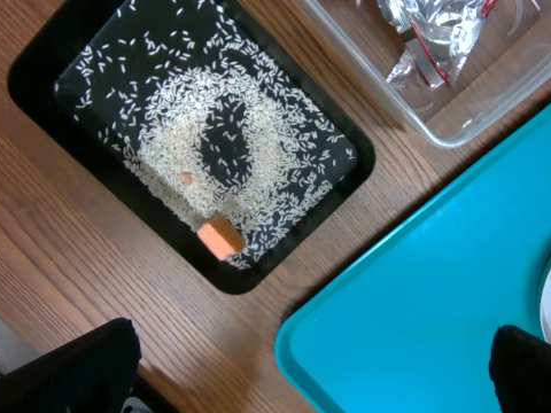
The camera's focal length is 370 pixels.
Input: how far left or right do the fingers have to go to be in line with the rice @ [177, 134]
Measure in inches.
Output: left 5.0 inches
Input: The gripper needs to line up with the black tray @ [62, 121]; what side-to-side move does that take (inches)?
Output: left 9.0 inches
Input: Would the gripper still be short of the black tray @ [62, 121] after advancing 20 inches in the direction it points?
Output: no
